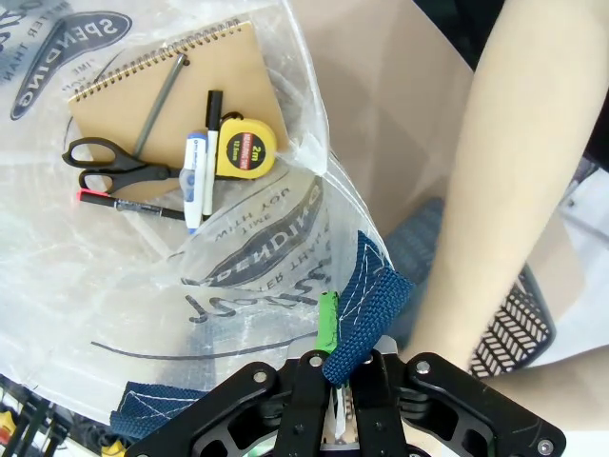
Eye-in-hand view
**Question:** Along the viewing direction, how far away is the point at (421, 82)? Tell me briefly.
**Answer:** Around 33.1 cm.

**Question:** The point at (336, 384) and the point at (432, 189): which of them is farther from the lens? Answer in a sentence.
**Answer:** The point at (432, 189) is further away.

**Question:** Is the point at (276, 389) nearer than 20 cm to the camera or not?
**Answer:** yes

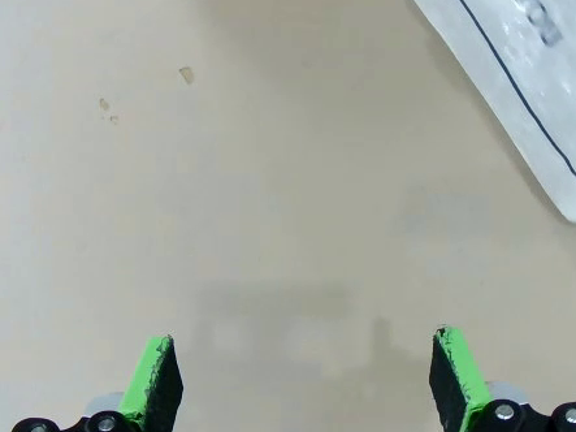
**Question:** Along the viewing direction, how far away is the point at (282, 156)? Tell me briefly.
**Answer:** Around 26.4 cm.

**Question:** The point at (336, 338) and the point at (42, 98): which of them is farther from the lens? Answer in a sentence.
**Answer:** The point at (42, 98) is further away.

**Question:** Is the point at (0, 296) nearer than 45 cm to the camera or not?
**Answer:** yes

